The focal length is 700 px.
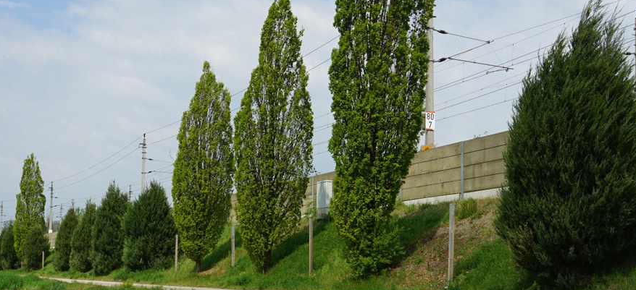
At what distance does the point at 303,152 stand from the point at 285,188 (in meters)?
1.71

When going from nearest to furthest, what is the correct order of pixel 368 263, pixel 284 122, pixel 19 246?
pixel 368 263 → pixel 284 122 → pixel 19 246

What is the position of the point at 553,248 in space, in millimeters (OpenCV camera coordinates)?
(4781, 2112, 13975)

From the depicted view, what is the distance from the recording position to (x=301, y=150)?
2960 cm

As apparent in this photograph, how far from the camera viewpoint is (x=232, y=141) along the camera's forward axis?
123ft

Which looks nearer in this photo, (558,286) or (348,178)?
(558,286)

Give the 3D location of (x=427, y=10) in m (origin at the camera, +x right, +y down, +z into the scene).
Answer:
(3.57, -4.42, 22.66)

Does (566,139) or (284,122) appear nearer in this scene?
(566,139)

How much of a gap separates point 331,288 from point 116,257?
2759 cm

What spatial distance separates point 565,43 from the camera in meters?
14.9

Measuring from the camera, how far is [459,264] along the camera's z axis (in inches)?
755

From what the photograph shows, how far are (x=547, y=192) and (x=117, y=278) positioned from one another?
3246cm

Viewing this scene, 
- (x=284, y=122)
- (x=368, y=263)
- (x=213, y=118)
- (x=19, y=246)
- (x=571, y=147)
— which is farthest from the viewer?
(x=19, y=246)

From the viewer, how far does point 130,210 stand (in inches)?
1621

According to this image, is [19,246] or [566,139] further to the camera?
[19,246]

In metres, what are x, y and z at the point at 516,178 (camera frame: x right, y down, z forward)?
(4.26, 0.73, 14.74)

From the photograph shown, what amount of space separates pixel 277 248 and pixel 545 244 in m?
18.2

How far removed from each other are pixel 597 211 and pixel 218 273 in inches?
900

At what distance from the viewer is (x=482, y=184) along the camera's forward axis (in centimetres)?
2257

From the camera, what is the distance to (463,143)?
23468 millimetres

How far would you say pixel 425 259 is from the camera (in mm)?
21223

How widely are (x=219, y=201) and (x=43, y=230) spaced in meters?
40.6

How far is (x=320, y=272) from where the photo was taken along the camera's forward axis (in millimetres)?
24684
